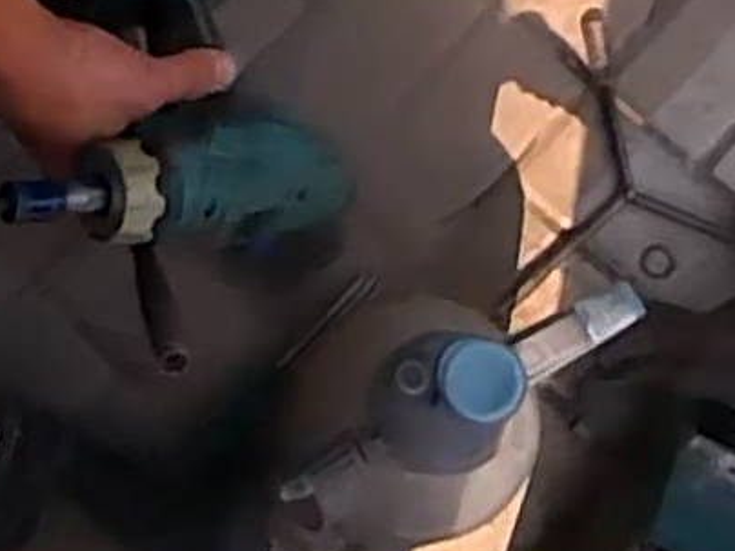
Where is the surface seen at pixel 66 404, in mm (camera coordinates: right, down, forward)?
(-210, 90, 849)

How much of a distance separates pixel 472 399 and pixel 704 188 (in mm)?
432

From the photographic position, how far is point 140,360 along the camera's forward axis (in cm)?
85.8

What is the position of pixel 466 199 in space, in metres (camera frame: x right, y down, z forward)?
(0.074, -0.058, 0.925)

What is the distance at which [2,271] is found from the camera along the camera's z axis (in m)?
0.854

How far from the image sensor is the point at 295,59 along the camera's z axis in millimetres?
921

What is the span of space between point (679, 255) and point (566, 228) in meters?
0.083

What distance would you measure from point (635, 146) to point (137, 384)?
16.00 inches

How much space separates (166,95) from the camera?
548mm

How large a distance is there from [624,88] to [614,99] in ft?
0.045

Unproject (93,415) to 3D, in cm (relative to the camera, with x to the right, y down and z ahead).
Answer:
(-19.0, 9.7, 84.8)

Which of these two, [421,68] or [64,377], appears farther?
[421,68]

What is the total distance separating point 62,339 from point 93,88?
0.370 m

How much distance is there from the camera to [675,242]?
916 millimetres

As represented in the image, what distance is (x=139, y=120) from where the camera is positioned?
0.543 m

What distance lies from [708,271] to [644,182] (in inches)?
3.09

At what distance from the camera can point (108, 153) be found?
522 mm

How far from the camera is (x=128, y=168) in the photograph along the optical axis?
0.511m

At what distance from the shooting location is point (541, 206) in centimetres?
92.1

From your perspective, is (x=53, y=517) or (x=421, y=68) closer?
(x=53, y=517)
